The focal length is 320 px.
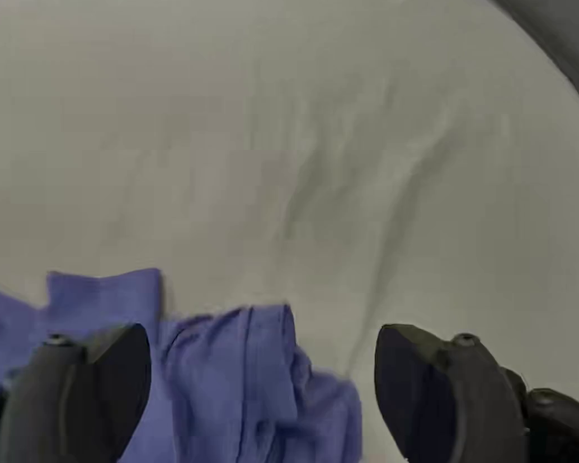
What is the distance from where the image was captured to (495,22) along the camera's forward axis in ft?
1.580

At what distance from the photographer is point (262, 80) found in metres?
0.305

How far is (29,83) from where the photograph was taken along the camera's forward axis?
0.293m

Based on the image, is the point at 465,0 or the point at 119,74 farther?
the point at 465,0

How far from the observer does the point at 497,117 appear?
31.2 cm

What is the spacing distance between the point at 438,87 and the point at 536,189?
0.162 metres

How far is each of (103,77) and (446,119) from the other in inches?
15.48

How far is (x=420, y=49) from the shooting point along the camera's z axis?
14.60 inches

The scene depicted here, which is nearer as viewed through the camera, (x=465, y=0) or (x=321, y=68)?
(x=321, y=68)

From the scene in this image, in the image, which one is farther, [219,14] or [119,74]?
[219,14]

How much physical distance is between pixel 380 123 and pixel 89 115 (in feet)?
0.972

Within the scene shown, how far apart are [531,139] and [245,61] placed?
1.157ft

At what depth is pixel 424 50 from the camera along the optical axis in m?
0.371

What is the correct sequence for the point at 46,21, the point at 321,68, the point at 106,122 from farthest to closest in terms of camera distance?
the point at 46,21, the point at 321,68, the point at 106,122

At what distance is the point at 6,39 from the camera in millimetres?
363

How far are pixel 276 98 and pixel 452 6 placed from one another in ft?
1.701

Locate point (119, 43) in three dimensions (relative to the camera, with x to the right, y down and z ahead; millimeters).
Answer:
(-231, -253, 339)

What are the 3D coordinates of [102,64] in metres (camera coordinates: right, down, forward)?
(-0.235, -0.206, 0.314)

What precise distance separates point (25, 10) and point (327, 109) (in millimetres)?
771

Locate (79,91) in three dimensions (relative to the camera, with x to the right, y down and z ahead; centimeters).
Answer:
(-24.0, -15.4, 28.5)

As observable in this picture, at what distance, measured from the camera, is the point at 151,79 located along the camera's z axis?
0.980 feet

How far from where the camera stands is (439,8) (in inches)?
18.58

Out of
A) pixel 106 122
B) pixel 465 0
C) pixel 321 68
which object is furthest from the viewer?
pixel 465 0
